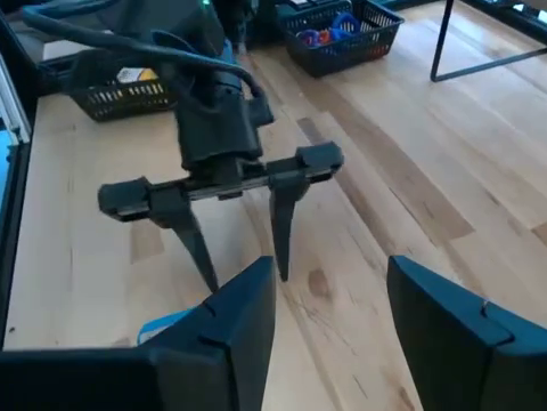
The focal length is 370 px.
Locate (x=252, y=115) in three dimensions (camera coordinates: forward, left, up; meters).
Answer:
(0.239, 0.013, 0.057)

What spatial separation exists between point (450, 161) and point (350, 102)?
6.11 inches

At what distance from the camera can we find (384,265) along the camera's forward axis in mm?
313

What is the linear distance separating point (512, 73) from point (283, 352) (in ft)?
1.571

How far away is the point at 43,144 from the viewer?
19.02 inches

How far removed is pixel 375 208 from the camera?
355mm

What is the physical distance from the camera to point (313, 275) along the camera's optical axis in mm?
315

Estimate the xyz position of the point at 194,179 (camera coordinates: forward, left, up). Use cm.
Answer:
(28.2, 5.8, 1.9)

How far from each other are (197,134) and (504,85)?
1.430 ft

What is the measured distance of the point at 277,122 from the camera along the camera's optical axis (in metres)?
0.463

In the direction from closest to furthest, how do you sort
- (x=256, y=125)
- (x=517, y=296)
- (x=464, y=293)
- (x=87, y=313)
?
(x=464, y=293) → (x=256, y=125) → (x=517, y=296) → (x=87, y=313)

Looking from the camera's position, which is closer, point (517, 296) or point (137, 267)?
point (517, 296)

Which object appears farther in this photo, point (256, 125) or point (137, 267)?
point (137, 267)

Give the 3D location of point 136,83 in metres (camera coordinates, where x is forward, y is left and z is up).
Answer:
(0.465, 0.167, 0.149)

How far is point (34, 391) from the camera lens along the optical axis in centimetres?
3.7

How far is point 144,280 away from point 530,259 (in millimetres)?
335

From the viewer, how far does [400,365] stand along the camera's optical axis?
0.258 m

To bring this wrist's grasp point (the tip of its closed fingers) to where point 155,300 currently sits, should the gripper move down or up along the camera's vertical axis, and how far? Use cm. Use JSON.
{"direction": "down", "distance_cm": 6.1}

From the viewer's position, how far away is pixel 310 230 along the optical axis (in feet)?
1.142

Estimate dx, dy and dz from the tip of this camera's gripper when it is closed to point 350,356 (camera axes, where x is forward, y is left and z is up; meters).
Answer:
(0.159, -0.037, -0.092)

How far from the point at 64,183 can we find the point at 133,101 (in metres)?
0.132

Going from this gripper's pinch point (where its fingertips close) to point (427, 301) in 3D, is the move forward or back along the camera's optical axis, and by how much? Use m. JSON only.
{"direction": "back", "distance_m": 0.031}

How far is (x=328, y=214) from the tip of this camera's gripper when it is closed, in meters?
0.253

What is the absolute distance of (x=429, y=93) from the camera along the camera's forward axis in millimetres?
471

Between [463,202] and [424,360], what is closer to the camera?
[424,360]

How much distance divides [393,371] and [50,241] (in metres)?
0.335

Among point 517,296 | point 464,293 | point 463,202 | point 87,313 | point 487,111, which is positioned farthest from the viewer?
point 487,111
